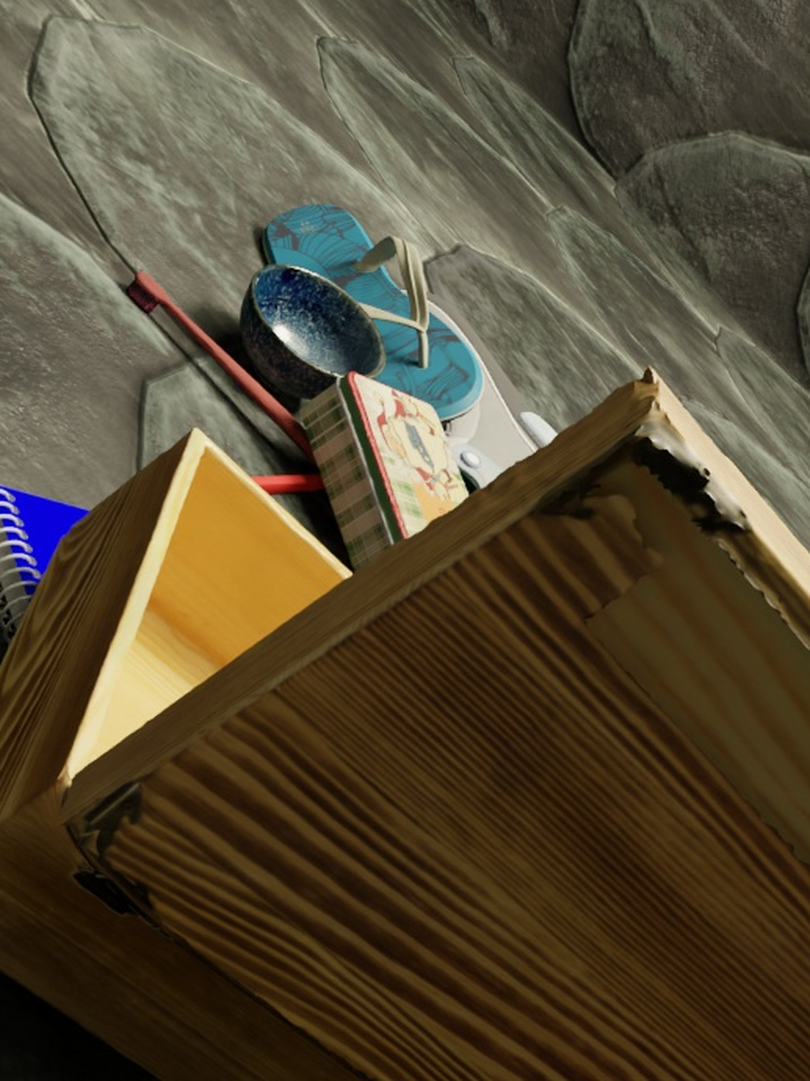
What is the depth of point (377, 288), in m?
1.112
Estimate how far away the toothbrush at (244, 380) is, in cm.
98.5
